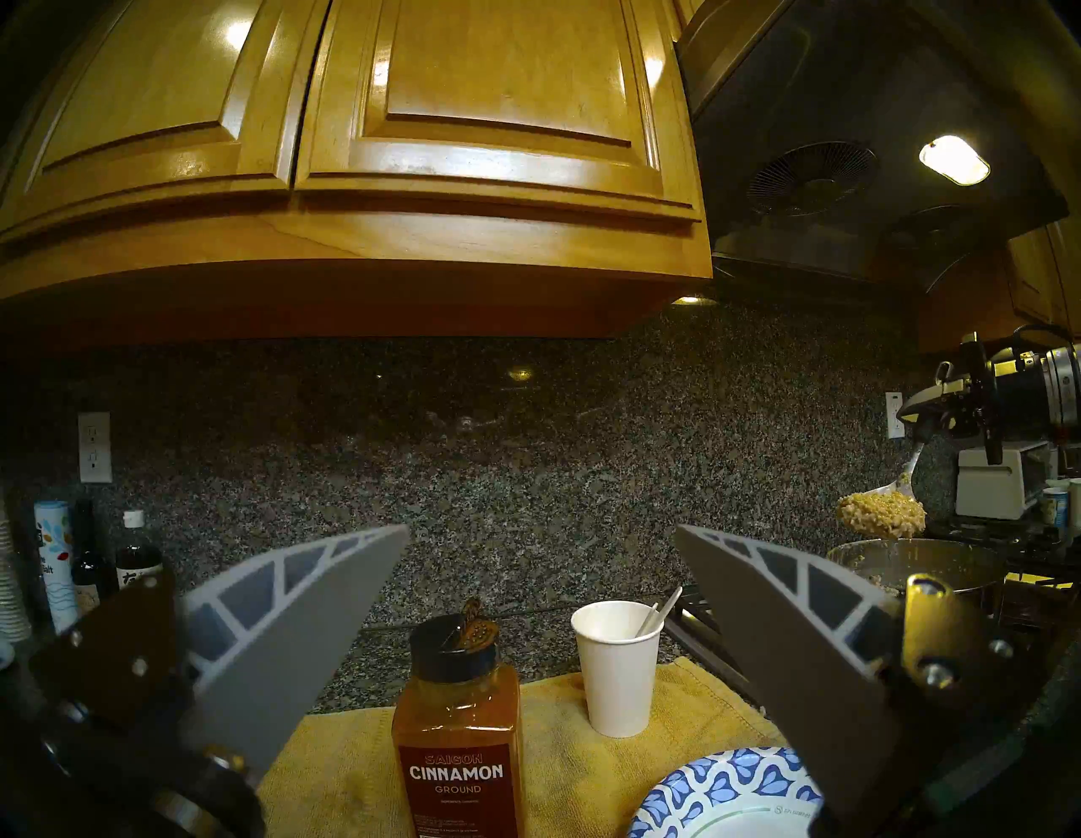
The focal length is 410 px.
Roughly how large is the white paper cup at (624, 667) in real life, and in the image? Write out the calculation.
Physical size: about 12.6 cm
Opposite edges: (612, 600), (636, 733)
Apparent size = sqrt((636 - 612)^2 + (733 - 600)^2) = 135 px
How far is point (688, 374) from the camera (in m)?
0.75
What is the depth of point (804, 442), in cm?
81.3
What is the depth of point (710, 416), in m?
0.76
